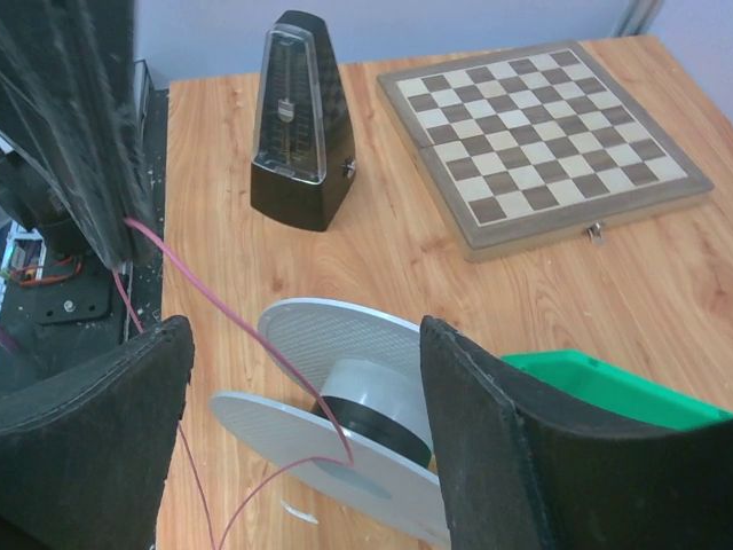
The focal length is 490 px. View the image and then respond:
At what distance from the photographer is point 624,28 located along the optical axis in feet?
2.532

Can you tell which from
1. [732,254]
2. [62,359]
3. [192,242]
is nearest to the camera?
[62,359]

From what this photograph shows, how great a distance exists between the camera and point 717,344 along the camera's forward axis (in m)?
0.487

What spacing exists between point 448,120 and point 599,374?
343 millimetres

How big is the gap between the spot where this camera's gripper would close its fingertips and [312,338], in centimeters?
16.6

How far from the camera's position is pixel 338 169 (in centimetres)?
50.8

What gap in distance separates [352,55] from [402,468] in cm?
63.1

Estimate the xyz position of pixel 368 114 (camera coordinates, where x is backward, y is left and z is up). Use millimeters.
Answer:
(-631, -1, 206)

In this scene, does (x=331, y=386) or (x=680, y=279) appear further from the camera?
(x=680, y=279)

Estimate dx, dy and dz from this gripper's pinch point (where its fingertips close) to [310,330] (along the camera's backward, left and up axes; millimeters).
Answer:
(-153, 15, -17)

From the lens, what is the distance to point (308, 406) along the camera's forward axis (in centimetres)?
42.5

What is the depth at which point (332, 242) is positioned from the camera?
52.0cm

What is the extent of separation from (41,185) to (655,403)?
505 mm

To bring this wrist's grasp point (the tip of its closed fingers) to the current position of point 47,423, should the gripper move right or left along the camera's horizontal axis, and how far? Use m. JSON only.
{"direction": "left", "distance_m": 0.028}

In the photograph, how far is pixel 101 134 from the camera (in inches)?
3.89

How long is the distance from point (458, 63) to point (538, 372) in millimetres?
435

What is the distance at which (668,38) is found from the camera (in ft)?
2.409

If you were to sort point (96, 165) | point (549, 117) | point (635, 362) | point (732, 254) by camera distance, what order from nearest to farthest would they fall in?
1. point (96, 165)
2. point (635, 362)
3. point (732, 254)
4. point (549, 117)

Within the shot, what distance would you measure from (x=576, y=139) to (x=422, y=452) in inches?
17.63

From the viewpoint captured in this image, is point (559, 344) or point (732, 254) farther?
point (732, 254)

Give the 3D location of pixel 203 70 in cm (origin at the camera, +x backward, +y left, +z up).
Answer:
(-68.4, 23.5, 29.4)

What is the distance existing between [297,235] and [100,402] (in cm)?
44.4

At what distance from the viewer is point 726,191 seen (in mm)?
593

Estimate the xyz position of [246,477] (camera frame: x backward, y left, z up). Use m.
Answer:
(-0.391, 0.097, -0.164)

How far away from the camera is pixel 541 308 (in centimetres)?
49.5

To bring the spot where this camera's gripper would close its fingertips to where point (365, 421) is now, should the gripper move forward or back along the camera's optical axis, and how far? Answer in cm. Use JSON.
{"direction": "forward", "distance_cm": 13.5}

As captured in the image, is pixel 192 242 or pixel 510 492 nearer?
pixel 510 492
